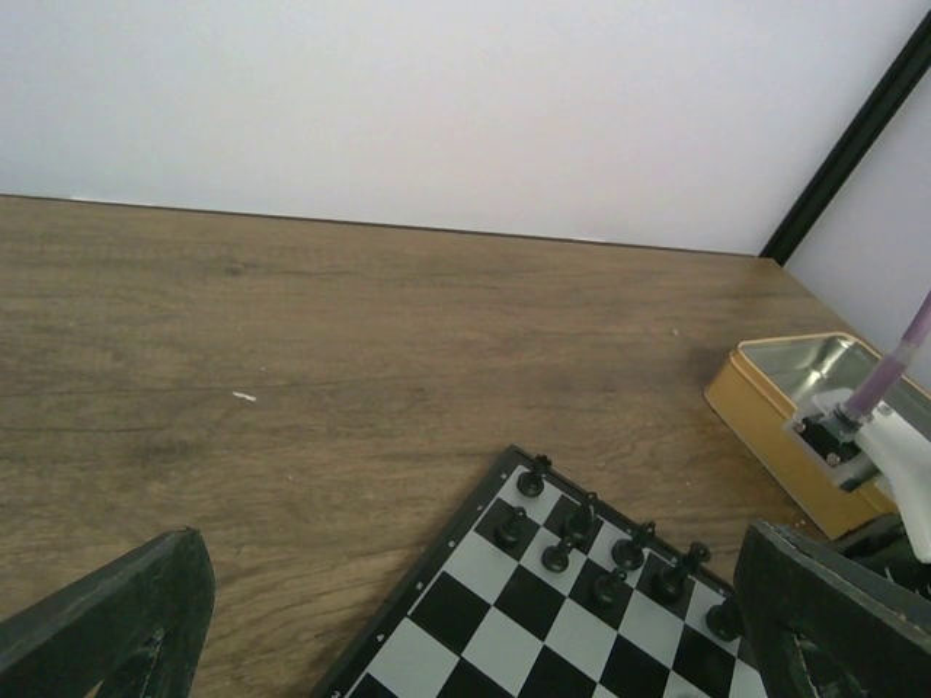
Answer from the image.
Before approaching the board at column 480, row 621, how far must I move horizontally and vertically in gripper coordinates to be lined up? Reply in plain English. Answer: To center the board at column 480, row 621 on the tool axis, the gripper moves 0.4 cm right and 17.4 cm down.
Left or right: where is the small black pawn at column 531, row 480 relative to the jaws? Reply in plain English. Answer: With respect to the fingers, the small black pawn at column 531, row 480 is located on the right.
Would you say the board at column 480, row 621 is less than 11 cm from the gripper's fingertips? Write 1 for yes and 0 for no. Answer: 0
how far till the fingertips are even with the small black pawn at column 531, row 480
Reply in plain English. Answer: The remaining forward travel before the fingers are even with the small black pawn at column 531, row 480 is 22.1 cm.
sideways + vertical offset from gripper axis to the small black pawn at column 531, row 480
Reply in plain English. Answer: The in-plane displacement from the gripper axis to the small black pawn at column 531, row 480 amounts to 3.7 cm right and 15.2 cm down.
